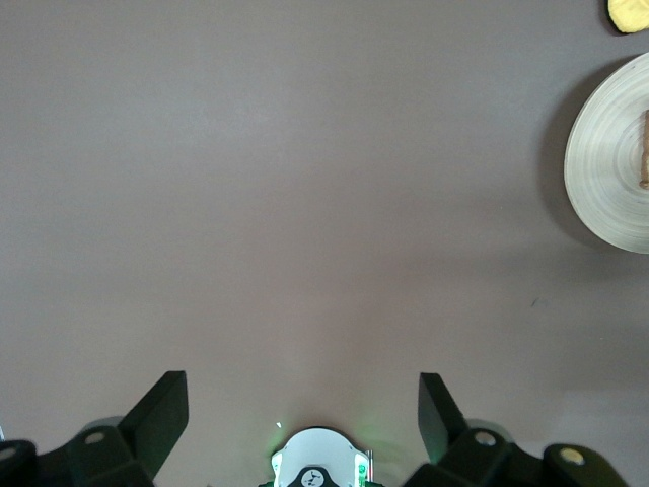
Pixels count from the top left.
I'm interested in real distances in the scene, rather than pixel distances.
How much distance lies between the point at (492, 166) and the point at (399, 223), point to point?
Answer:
17.1 centimeters
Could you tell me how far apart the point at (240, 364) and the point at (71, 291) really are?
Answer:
33.5 centimeters
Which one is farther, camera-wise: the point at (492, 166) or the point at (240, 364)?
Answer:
the point at (240, 364)
